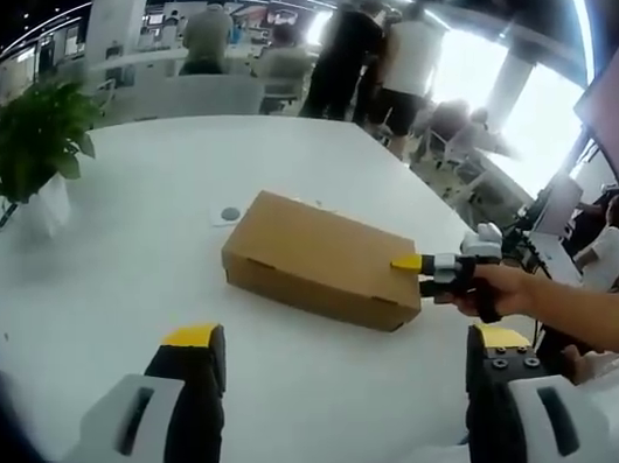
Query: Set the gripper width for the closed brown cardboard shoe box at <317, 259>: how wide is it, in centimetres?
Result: It measures about 16.7 cm.
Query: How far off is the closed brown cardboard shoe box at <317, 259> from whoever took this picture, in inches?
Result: Looks like 13.9 in.
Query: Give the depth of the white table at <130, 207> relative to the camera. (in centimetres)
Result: Depth: 39.3 cm.
